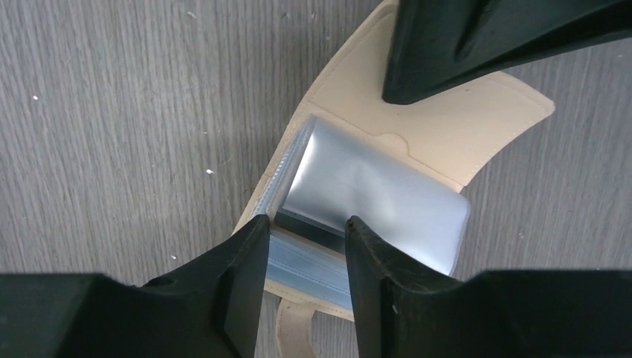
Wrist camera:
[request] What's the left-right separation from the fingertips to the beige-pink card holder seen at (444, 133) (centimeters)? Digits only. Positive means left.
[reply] -6.9
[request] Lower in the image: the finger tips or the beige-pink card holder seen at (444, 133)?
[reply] the finger tips
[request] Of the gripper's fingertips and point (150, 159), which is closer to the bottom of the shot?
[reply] the gripper's fingertips
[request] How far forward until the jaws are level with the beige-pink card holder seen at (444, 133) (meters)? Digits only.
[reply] 0.039
